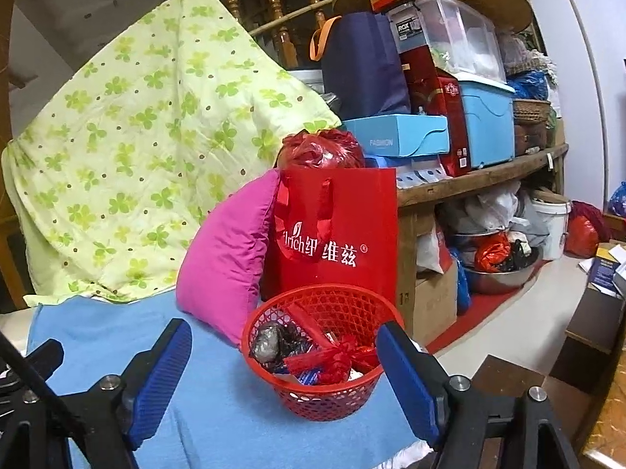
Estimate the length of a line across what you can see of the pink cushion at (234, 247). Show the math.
Real size ≈ 37.1 cm
Endpoints: (203, 321), (267, 171)
Size in the image = √((267 - 203)² + (321 - 171)²) = 163 px
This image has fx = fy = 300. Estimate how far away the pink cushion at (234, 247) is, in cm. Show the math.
Depth = focal length × real size / size in the image = 300 × 37.1 / 163 = 68.3 cm
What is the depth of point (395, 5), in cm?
78.4
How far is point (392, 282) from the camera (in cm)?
52.4
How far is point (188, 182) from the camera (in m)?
1.143
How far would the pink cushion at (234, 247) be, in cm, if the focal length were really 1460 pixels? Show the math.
Depth = focal length × real size / size in the image = 1460 × 37.1 / 163 = 332.3 cm
